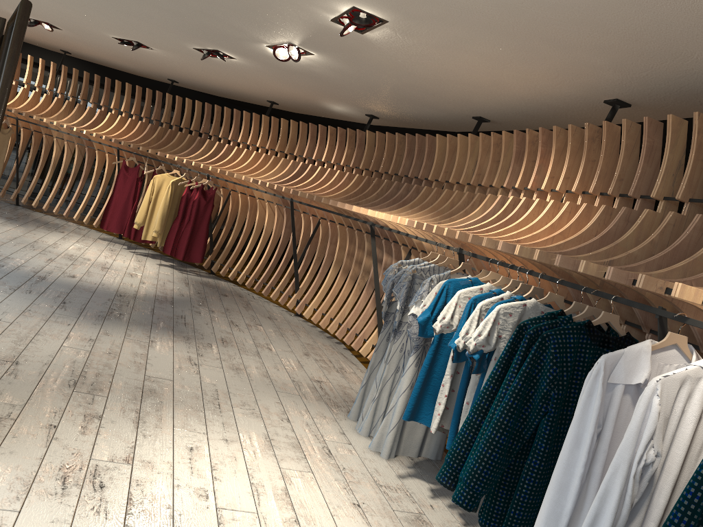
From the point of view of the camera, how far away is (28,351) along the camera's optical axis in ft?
13.1

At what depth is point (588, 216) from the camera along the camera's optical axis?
13.2ft

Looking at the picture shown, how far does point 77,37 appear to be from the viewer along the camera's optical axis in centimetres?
864

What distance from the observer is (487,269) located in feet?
15.4

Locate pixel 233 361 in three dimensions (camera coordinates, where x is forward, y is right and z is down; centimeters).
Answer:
(509, -98, 91)

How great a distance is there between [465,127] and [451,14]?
11.0ft

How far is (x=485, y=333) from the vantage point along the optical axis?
3007 millimetres

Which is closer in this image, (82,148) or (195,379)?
(195,379)

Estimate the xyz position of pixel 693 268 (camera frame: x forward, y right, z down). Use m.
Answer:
(2.93, 1.65, 0.08)

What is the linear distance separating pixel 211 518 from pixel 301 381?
2.44 metres

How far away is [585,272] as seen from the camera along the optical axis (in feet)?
9.07

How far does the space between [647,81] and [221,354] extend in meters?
3.80

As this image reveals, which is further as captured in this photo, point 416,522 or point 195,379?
point 195,379

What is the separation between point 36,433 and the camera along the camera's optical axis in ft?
9.73

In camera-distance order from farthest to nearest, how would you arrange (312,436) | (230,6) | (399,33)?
(230,6) > (399,33) > (312,436)

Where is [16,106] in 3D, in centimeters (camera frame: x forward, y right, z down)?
(1024, -564, -247)

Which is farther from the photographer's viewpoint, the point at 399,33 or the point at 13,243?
the point at 13,243

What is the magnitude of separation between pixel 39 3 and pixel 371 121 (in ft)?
13.6

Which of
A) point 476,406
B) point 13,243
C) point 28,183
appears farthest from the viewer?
point 28,183

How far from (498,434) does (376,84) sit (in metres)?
4.24

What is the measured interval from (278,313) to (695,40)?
5.69 metres

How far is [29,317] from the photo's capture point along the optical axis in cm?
468

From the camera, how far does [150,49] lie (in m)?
7.91
